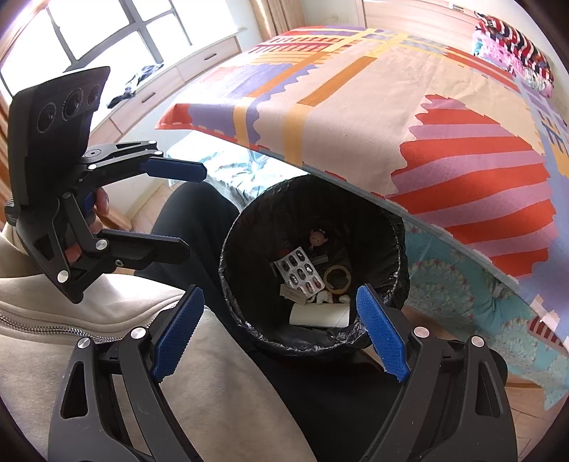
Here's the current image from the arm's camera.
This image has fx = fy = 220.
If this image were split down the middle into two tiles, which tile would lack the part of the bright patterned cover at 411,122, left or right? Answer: left
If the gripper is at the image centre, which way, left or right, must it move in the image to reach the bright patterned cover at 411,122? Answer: right
